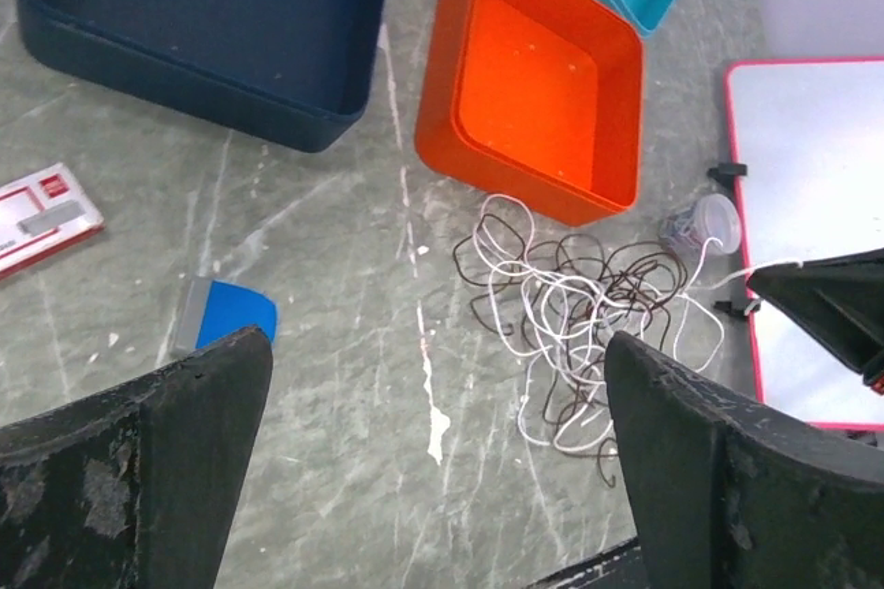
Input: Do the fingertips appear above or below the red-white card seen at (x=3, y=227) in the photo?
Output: below
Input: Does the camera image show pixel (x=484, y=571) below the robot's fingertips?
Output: yes
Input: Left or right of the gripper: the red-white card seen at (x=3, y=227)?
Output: left
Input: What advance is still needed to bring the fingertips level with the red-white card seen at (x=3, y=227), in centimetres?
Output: 11.1 centimetres
